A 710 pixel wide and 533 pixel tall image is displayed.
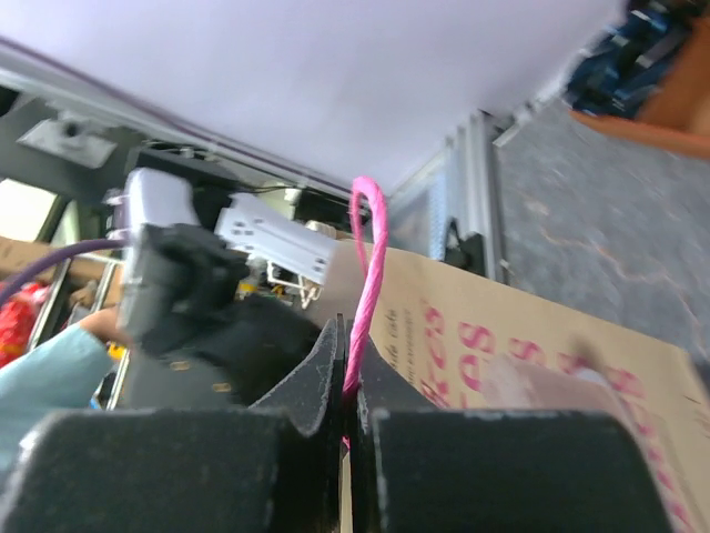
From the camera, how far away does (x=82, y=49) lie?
62.8 cm

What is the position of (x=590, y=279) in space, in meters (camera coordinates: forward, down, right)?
(0.426, 0.012, 0.235)

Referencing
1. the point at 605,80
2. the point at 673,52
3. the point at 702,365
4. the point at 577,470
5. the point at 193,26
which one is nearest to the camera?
the point at 577,470

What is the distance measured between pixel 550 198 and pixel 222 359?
0.43 metres

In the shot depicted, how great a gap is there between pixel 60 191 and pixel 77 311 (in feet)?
10.10

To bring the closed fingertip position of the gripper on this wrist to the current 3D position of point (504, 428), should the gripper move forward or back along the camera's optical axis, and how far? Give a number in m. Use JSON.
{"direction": "back", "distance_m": 0.116}

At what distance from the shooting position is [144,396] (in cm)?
20.5

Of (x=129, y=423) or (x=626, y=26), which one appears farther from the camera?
(x=626, y=26)

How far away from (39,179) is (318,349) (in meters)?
0.79

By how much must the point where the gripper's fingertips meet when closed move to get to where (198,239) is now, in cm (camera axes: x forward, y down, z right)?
(12.7, -3.9, -9.7)

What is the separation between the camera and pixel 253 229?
497mm

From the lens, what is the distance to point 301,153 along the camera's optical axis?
31.54 inches

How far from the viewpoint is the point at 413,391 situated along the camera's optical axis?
0.281 feet

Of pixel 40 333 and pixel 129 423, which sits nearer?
pixel 129 423

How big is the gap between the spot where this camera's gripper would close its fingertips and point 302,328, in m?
0.13

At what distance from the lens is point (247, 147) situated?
792 mm

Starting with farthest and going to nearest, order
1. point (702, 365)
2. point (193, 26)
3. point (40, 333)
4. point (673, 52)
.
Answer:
point (40, 333) → point (193, 26) → point (673, 52) → point (702, 365)

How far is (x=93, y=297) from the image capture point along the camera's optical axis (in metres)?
3.36

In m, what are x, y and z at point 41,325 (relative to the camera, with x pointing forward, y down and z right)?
(3.021, 0.410, -2.191)

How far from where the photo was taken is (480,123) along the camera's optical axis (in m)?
0.67

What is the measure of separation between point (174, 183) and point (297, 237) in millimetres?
142

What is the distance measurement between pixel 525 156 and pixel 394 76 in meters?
0.22

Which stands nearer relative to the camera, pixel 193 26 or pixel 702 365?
pixel 702 365

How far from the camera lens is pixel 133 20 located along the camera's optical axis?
1.910ft

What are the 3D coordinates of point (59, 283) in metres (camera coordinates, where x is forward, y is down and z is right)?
(3.199, 0.120, -2.185)

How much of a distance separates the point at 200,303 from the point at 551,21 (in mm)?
550

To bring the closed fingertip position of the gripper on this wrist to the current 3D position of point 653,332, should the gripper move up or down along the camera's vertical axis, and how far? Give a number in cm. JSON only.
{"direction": "down", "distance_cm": 3.3}
